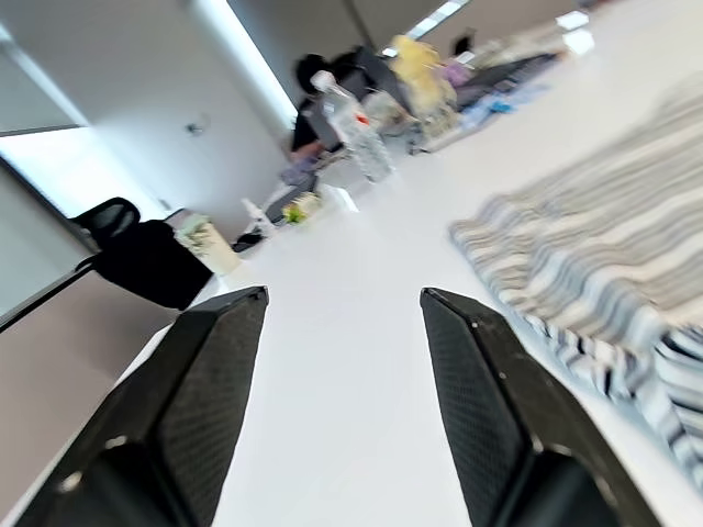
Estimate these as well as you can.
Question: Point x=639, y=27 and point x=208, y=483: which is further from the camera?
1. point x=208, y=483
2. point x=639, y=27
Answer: 2

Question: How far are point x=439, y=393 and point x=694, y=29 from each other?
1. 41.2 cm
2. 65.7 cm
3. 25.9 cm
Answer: 2

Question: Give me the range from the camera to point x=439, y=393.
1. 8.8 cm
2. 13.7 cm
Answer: 1

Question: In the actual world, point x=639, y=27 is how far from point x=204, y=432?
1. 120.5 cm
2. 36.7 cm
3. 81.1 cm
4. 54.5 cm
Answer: 3

